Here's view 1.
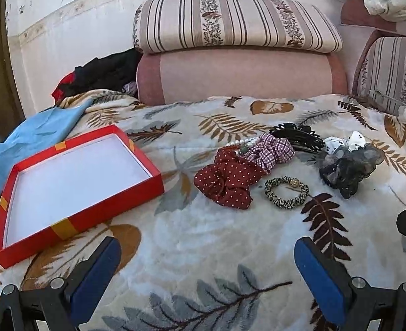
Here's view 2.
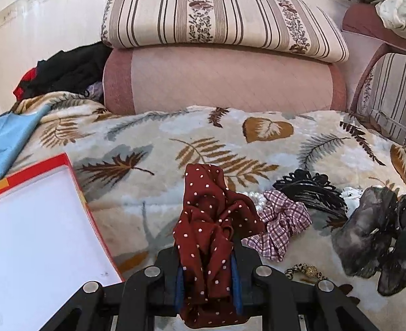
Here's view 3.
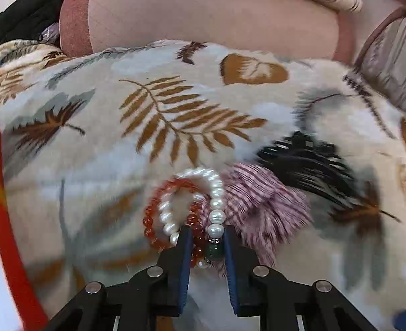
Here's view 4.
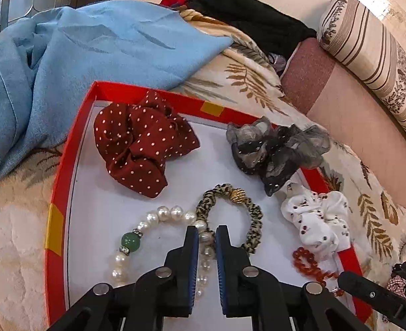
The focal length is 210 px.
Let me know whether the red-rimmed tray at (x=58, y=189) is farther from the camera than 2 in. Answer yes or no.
yes
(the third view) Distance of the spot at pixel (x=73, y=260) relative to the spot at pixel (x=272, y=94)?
approximately 11.6 in
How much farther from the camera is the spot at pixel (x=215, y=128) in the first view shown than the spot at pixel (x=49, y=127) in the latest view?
11.8 in
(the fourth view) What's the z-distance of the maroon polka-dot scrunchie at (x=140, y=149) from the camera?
approximately 4.9 in
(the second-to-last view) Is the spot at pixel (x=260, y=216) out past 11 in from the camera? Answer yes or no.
no
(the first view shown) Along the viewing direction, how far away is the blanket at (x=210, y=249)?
approximately 7.3 in
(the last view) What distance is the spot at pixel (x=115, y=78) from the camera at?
approximately 8.0 in
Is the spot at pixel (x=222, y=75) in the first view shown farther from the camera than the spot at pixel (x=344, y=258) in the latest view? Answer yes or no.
yes
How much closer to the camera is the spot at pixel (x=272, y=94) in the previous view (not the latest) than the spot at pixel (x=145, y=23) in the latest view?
3.4 in
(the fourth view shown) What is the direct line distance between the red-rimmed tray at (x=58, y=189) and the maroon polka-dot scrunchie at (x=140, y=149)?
approximately 2.2 in
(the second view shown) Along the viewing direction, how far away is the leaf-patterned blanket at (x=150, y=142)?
approximately 14.4 in
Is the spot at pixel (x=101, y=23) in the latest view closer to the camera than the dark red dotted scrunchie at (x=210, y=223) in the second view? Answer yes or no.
no
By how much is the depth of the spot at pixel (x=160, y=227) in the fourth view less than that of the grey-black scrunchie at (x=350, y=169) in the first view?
2.8 in
